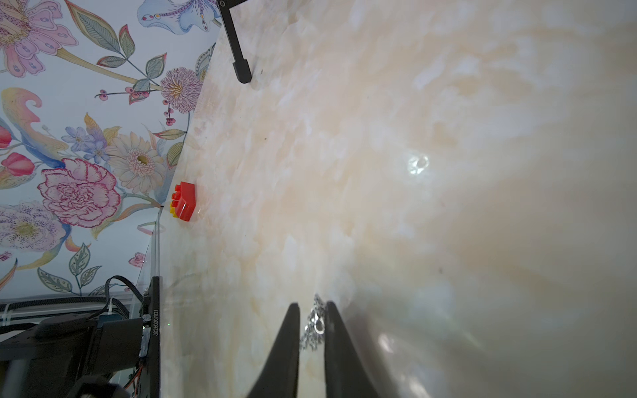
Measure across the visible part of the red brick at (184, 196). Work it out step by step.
True size ≈ 5.1 cm
Endpoints: (180, 218), (187, 183)
Size in the image = √((187 − 180)² + (218 − 183)²) = 36 px
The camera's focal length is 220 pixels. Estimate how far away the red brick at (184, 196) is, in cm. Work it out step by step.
Depth = focal length × true size / size in the image = 220 × 5.1 / 36 = 31.2 cm
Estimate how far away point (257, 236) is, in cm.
17.0
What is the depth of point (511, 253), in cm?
6.1
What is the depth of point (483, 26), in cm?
7.8
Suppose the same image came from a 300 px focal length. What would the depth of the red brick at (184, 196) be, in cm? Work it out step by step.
Depth = focal length × true size / size in the image = 300 × 5.1 / 36 = 42.5 cm
